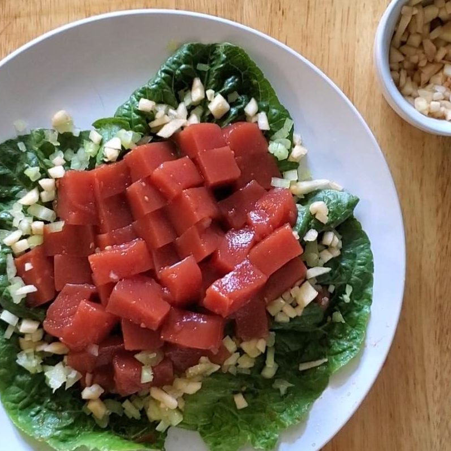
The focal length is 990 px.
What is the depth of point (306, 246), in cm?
56.4
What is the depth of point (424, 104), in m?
0.567
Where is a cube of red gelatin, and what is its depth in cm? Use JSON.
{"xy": [120, 261], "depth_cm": 53.2}
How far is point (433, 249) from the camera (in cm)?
58.8
